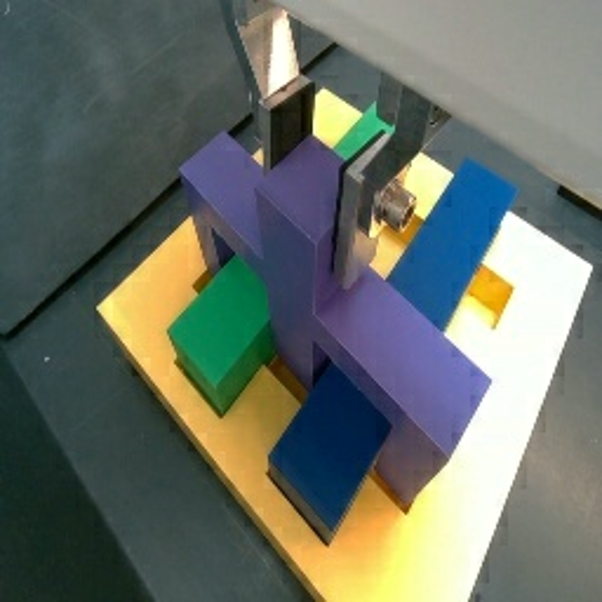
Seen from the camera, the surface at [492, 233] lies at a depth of 8.6 in.
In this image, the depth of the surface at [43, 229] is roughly 11.1 in.
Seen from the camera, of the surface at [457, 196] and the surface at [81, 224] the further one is the surface at [81, 224].
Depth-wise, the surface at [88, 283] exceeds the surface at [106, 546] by 3.5 in.
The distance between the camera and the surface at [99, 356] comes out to 10.7 in.
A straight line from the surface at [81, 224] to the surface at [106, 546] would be 7.4 in long.
